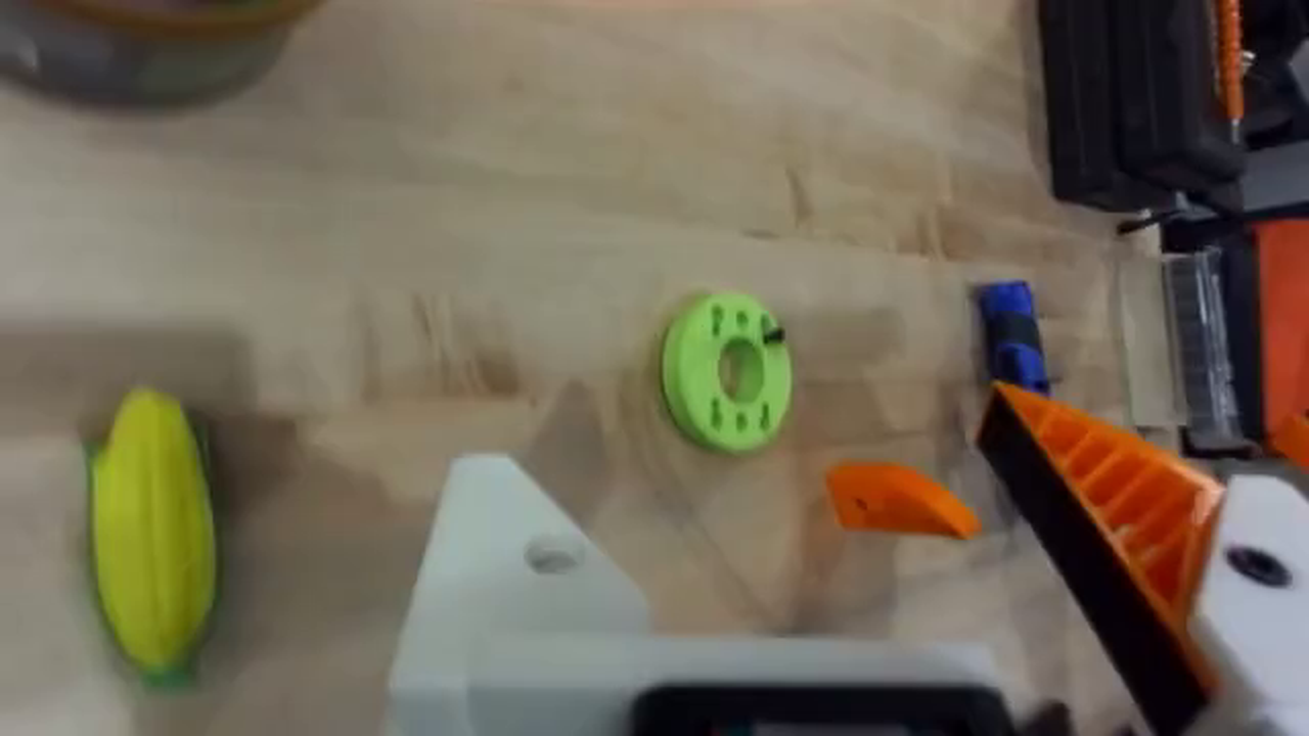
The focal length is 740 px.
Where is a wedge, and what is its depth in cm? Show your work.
Position in the image: (900, 501)
Opposite edges: (827, 493), (964, 503)
Size in the image = √((964 - 827)² + (503 - 493)²) = 137 px
Real size ≈ 8.6 cm
Depth = focal length × real size / size in the image = 740 × 8.6 / 137 = 46.5 cm
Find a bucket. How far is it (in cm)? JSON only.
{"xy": [123, 41], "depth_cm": 20.2}
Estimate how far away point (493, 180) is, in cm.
35.4
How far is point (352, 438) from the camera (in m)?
0.306
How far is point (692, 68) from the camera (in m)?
0.441
